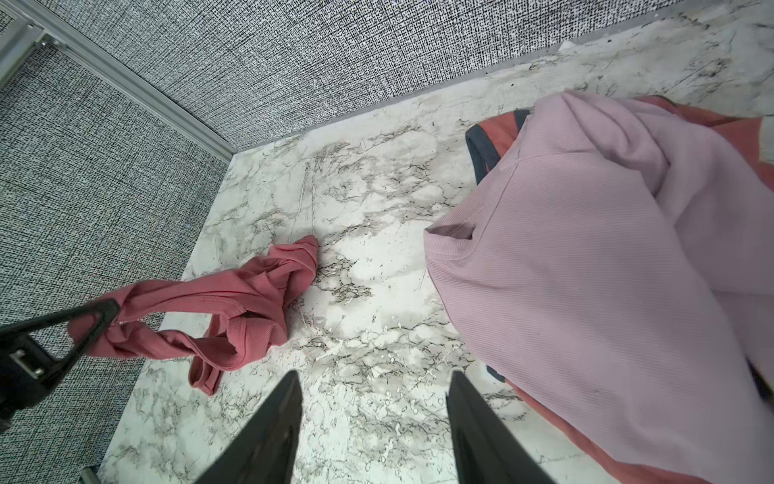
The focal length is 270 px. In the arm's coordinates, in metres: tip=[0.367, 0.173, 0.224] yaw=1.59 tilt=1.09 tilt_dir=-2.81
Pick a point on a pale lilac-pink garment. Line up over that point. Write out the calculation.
Pale lilac-pink garment: at (600, 261)
Spot straight below the gripper: (489, 396)
Error right in the picture ~ 0.101 m
Error up in the picture ~ 0.070 m
Picture right, in the arm's axes = (cos(yaw), sin(yaw)) = (cos(1.59), sin(1.59)) = (-0.019, 1.000)
Picture up, in the arm's axes = (-sin(yaw), cos(yaw)) = (-1.000, -0.019)
Move = error right * picture right + error up * picture up = 0.101 * (-0.019, 1.000) + 0.070 * (-1.000, -0.019) = (-0.072, 0.100) m
New position = tip + move = (0.367, 0.173) + (-0.072, 0.100) = (0.295, 0.273) m
Length of the move = sqrt((-0.072)**2 + 0.100**2) = 0.123 m
Lined up to begin with (within 0.02 m)? 0.123 >= 0.02, so no
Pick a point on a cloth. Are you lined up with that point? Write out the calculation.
Cloth: at (246, 296)
Spot straight below the gripper: (489, 396)
Error right in the picture ~ -0.267 m
Error up in the picture ~ 0.112 m
Picture right, in the arm's axes = (cos(yaw), sin(yaw)) = (cos(1.59), sin(1.59)) = (-0.019, 1.000)
Picture up, in the arm's axes = (-sin(yaw), cos(yaw)) = (-1.000, -0.019)
Move = error right * picture right + error up * picture up = -0.267 * (-0.019, 1.000) + 0.112 * (-1.000, -0.019) = (-0.107, -0.269) m
New position = tip + move = (0.367, 0.173) + (-0.107, -0.269) = (0.260, -0.096) m
Length of the move = sqrt((-0.107)**2 + (-0.269)**2) = 0.289 m
Lined up (within 0.02 m)? 0.289 >= 0.02, so no
